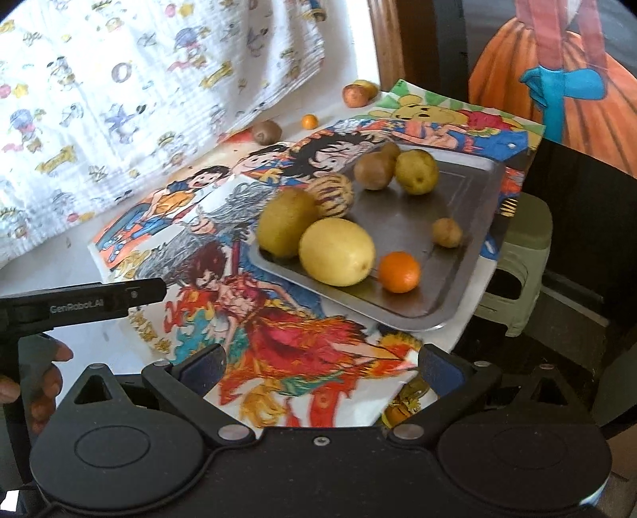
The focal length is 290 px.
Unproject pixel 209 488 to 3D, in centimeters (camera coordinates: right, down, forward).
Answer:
(-1.9, 3.6, 3.8)

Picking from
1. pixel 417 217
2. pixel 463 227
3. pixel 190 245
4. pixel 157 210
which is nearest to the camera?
pixel 463 227

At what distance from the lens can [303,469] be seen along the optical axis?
0.146 feet

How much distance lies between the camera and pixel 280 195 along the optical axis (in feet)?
0.887

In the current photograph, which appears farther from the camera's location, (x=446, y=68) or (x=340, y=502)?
(x=446, y=68)

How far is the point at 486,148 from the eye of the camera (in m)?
0.354

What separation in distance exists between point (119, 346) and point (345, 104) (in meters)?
0.688

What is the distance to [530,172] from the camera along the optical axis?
69.9cm

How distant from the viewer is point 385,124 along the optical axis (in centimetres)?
47.5

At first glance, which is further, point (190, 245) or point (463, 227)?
point (190, 245)

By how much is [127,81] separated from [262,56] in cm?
27.6

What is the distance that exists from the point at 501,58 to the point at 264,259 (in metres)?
0.827

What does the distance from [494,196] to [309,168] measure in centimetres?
26.2

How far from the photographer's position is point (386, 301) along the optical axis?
0.746 feet

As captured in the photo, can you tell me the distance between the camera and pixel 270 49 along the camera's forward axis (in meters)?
0.464

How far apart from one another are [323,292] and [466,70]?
83.8cm

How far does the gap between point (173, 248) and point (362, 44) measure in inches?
26.89

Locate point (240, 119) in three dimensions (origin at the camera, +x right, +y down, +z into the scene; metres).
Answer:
(-0.156, -0.298, 0.505)

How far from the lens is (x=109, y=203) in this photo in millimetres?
395

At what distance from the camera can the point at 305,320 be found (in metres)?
0.231

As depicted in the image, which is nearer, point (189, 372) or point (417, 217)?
point (189, 372)

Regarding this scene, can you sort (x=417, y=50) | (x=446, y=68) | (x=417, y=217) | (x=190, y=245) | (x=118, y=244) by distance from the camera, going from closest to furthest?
(x=417, y=217) → (x=190, y=245) → (x=118, y=244) → (x=417, y=50) → (x=446, y=68)

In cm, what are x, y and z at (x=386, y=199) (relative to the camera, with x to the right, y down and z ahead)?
(7.4, -8.6, 32.9)
